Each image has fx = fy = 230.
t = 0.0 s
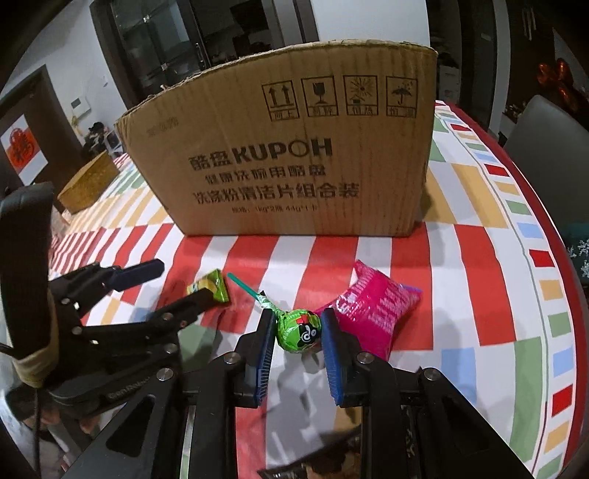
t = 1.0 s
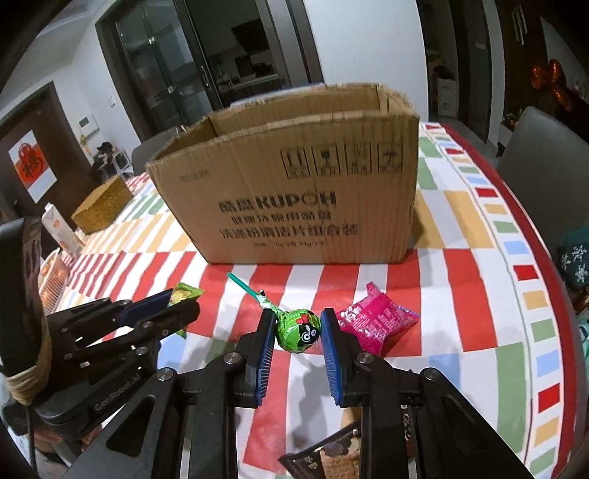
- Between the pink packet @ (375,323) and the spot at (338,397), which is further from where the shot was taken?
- the pink packet @ (375,323)
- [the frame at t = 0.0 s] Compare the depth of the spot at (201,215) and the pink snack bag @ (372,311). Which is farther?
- the spot at (201,215)
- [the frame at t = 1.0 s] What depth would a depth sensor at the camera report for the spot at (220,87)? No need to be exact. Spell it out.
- two thousand seven hundred forty-five millimetres
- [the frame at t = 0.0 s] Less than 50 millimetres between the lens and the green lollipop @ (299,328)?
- nope
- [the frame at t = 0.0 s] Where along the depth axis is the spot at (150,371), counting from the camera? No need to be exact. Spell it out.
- eighty-four millimetres
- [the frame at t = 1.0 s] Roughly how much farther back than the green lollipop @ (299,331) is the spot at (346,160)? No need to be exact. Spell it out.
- thirty millimetres
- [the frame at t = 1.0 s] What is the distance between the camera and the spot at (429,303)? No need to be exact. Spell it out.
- one hundred eighty-two millimetres
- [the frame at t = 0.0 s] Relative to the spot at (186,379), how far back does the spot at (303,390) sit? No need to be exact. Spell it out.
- fifty-nine millimetres
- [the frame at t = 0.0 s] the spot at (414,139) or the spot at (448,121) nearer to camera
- the spot at (414,139)
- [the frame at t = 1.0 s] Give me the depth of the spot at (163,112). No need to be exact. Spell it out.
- one thousand three hundred forty-nine millimetres
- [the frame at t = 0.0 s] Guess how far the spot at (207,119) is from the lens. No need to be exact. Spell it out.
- one hundred fifteen millimetres
